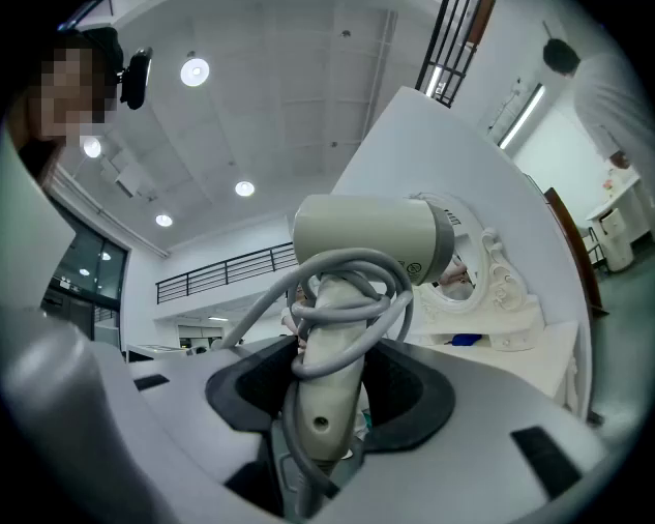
<question>Point to a handle. Return JSON.</question>
<answer>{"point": [330, 381]}</answer>
